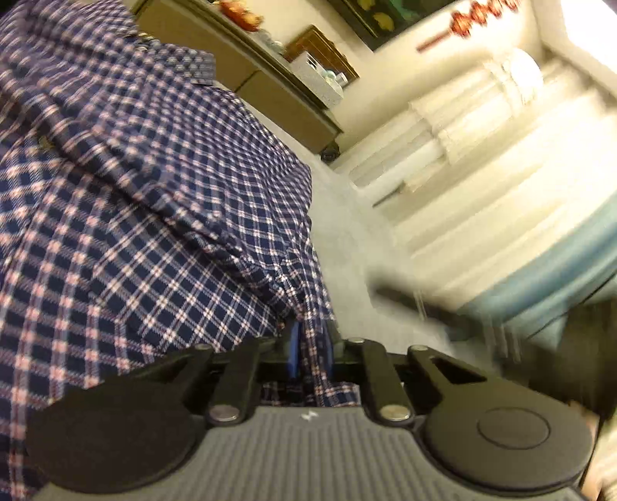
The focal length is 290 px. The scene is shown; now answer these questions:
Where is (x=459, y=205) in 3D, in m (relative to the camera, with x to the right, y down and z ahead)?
(0.901, -0.333, 1.551)

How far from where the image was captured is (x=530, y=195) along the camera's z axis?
127.8 cm

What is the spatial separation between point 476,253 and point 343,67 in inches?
50.81

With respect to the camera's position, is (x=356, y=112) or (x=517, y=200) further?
(x=356, y=112)

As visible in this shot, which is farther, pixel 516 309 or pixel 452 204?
pixel 452 204

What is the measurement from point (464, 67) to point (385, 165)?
3.240 feet

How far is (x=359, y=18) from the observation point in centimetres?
105.3

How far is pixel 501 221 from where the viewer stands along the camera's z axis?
4.538 feet

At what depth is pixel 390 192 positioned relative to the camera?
1784 mm

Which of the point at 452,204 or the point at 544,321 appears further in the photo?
the point at 452,204

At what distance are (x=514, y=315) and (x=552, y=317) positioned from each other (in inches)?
9.65

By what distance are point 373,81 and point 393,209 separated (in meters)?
0.84

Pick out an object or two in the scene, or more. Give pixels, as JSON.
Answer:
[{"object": "shirt", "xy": [147, 216]}]

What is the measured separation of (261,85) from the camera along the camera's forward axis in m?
1.04

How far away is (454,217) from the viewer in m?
1.56

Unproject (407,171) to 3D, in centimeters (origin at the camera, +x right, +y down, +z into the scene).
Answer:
(59.1, -54.3, 162.6)

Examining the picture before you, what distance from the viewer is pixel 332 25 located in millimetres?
1125

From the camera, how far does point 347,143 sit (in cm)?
184.5
